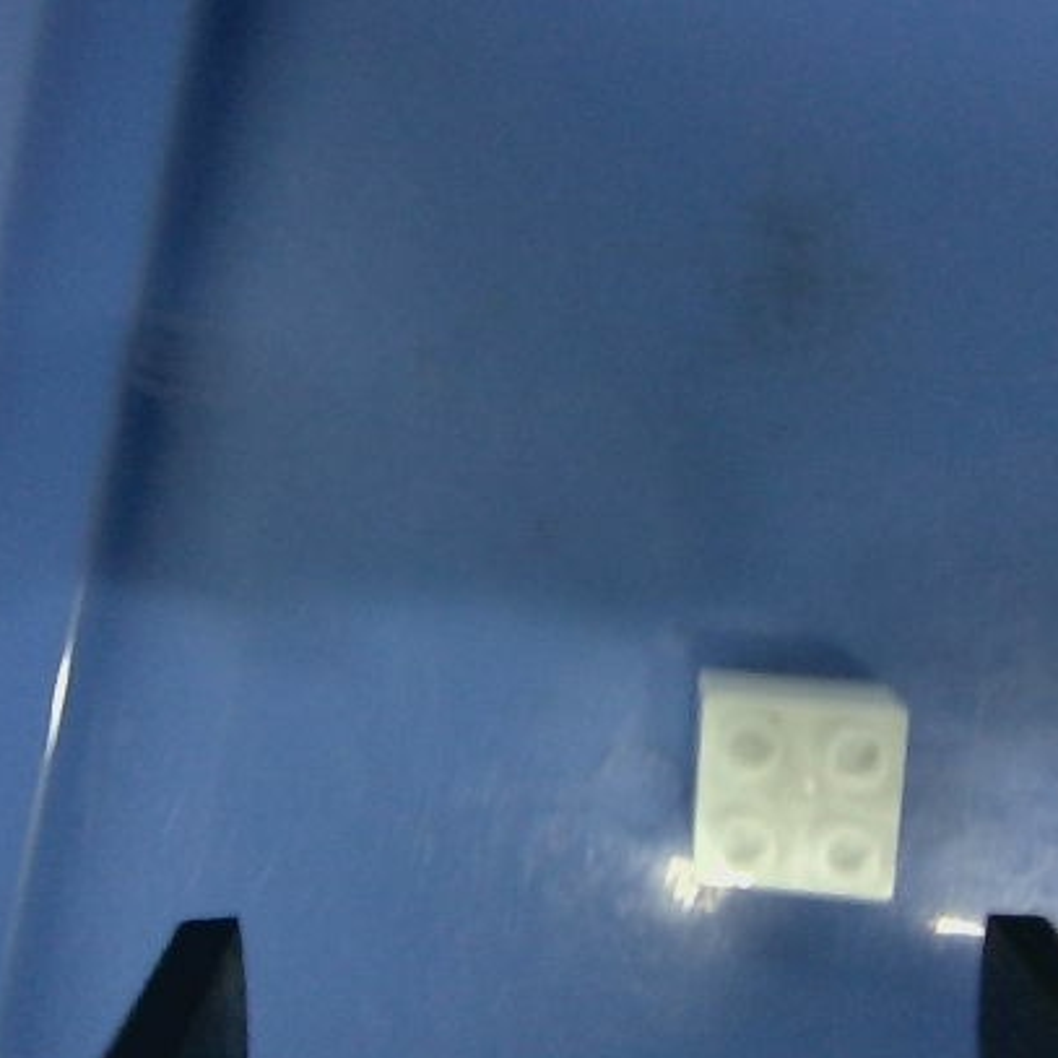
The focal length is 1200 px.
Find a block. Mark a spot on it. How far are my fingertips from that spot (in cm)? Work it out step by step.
Where the fingertips would meet: at (617, 932), depth ≈ 16.0 cm
Block: at (796, 755), depth ≈ 21.4 cm
Ahead = object depth - fingertip depth = 21.4 - 16.0 = 5.4 cm
Right of the fingertips ≈ 3.6 cm
Down from the fingertips ≈ -1.2 cm
Straight-line distance = √(ahead² + right² + down²) = √(5.4² + 3.6² + (-1.2)²) = 6.6 cm
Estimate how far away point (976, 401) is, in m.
0.22
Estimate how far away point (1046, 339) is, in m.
0.22
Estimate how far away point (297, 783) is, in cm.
24.9
